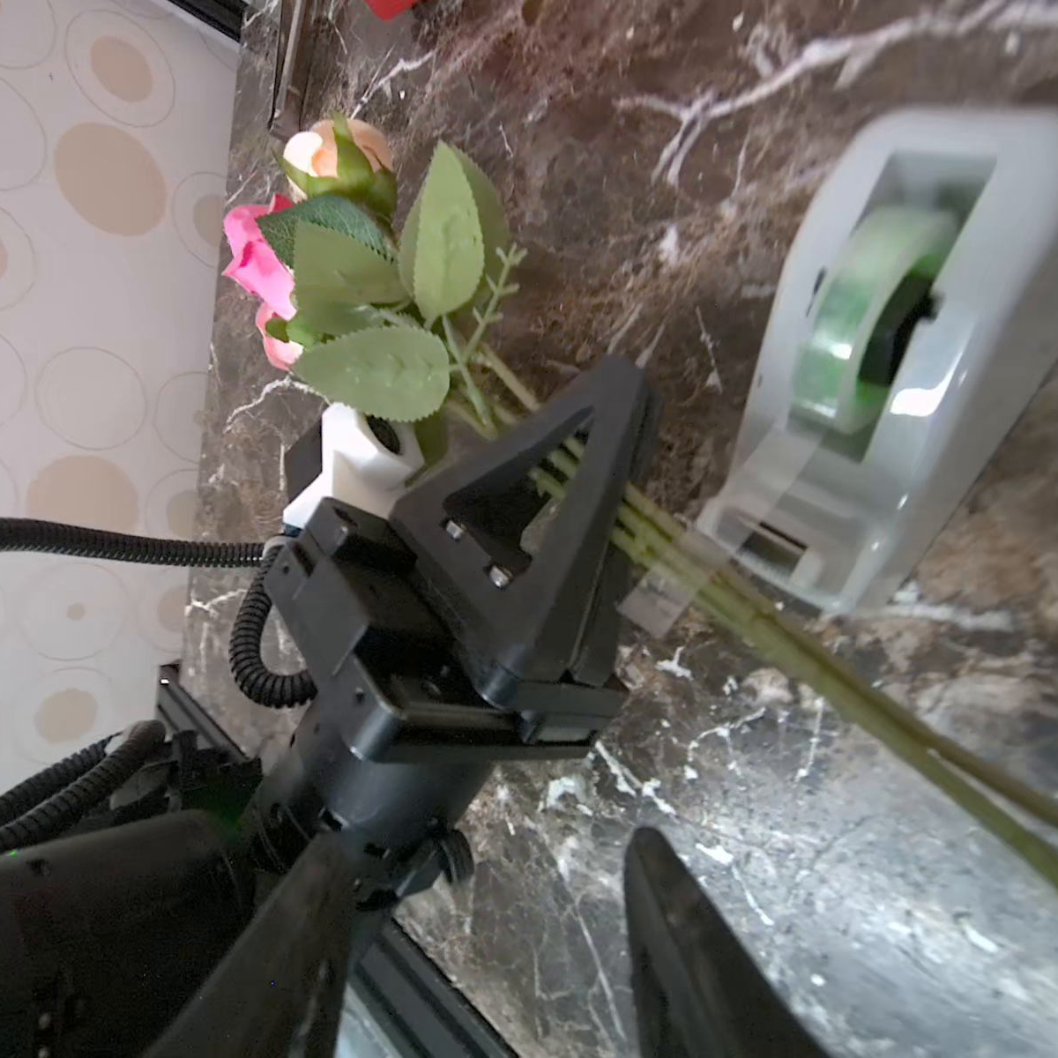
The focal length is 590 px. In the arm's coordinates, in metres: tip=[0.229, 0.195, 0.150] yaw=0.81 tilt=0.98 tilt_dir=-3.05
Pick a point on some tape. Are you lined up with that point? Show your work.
Tape: at (874, 292)
Spot straight below the gripper: (821, 736)
Offset right in the image: about 0.037 m
Offset up in the image: about 0.106 m
Image right, in the arm's axes = (cos(yaw), sin(yaw)) = (cos(0.81), sin(0.81)) = (0.689, 0.724)
Image up, in the arm's axes = (-sin(yaw), cos(yaw)) = (-0.724, 0.689)
Move = offset right * image right + offset up * image up = 0.037 * (0.689, 0.724) + 0.106 * (-0.724, 0.689) = (-0.051, 0.100) m
New position = tip + move = (0.229, 0.195) + (-0.051, 0.100) = (0.178, 0.295) m
Distance to move = sqrt((-0.051)^2 + 0.100^2) = 0.112 m
Lined up (within 0.02 m)? 0.112 >= 0.02, so no
